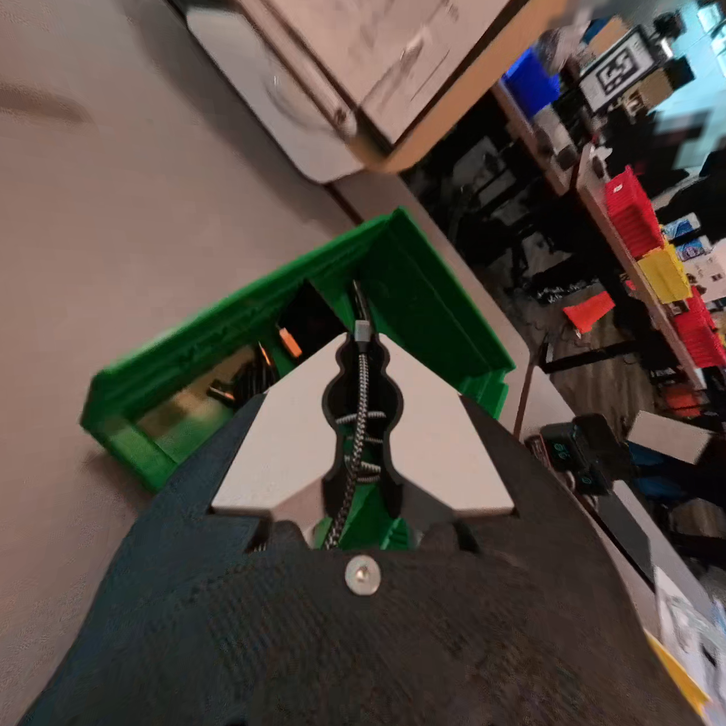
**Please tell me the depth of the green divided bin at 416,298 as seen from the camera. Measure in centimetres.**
Depth: 34.3 cm.

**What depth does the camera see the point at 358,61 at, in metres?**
Estimated at 0.270 m.

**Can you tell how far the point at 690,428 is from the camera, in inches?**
I'd say 92.9 in.

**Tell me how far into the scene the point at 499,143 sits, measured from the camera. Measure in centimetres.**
It's 131.7 cm away.

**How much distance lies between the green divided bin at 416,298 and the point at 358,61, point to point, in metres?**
About 0.218 m apart.

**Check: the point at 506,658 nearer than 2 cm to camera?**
no

